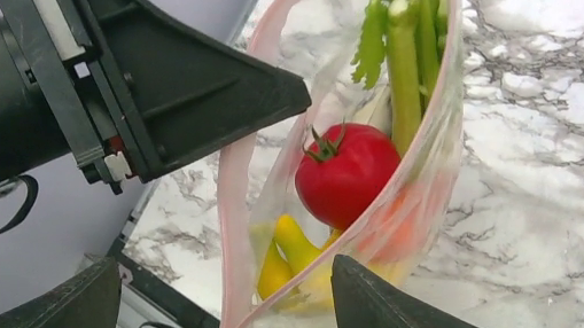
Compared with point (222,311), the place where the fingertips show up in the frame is higher.
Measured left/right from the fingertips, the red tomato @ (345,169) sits 77 millimetres right.
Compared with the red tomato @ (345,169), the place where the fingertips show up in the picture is lower.
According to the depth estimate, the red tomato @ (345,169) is 306 millimetres from the camera.
